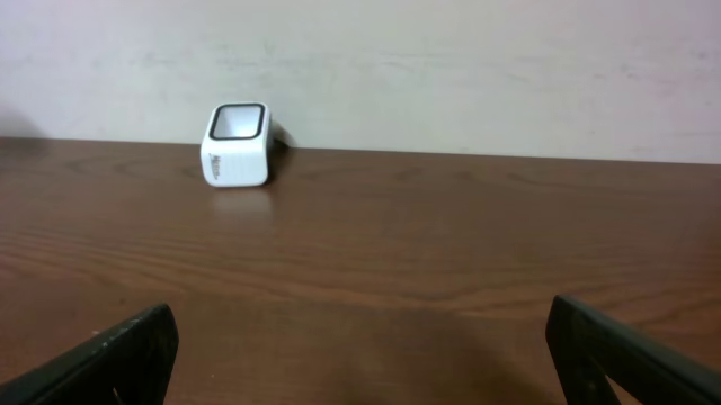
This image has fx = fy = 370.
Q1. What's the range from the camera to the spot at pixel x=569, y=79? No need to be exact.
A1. approx. 20 in

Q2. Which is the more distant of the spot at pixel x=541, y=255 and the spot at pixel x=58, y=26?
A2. the spot at pixel x=58, y=26

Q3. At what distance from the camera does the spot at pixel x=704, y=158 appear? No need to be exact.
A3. approx. 21 in

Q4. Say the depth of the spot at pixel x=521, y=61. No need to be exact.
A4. approx. 20 in

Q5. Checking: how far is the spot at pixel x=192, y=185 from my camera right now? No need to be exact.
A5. approx. 20 in

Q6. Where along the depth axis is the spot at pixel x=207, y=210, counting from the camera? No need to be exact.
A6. approx. 18 in

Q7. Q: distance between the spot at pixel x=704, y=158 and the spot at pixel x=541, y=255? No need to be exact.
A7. approx. 16 in

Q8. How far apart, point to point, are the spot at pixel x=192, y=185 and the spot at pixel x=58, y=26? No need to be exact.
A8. approx. 14 in

